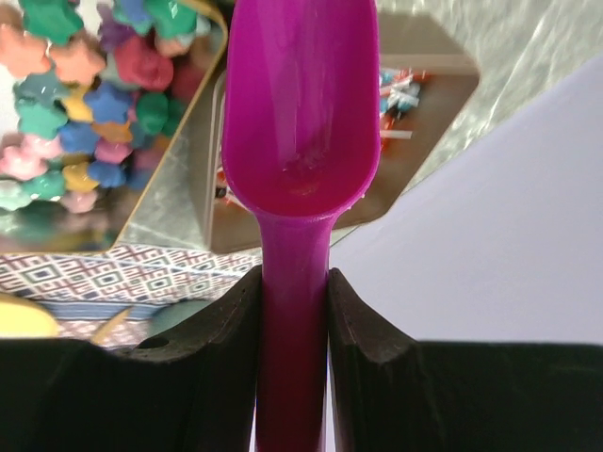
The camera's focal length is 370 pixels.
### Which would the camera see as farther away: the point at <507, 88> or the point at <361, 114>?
the point at <507, 88>

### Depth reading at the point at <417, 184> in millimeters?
about 489 mm

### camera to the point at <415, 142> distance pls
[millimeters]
about 321 mm

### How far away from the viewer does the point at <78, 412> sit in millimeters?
about 35 mm

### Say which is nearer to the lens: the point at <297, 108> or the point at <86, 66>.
the point at <297, 108>

